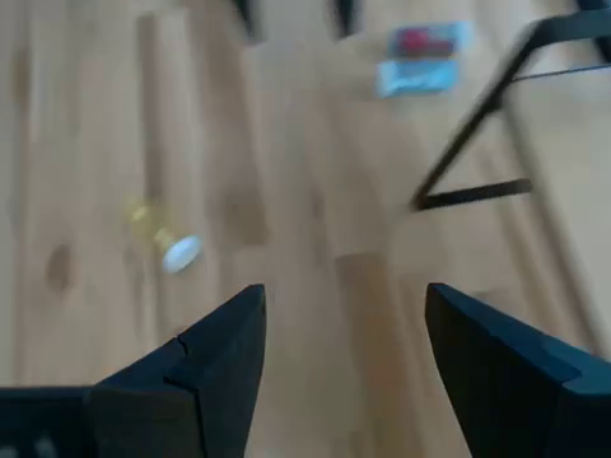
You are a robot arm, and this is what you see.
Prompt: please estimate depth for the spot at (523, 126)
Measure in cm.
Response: The camera is 17.6 centimetres from the spot at (523, 126).

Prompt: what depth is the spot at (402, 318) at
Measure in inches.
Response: The camera is 11.7 inches from the spot at (402, 318).

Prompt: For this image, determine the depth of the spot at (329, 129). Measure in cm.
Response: Roughly 34.1 centimetres from the viewpoint.

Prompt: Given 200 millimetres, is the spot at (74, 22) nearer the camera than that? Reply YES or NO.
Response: NO

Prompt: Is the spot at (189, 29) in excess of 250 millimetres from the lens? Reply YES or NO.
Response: YES

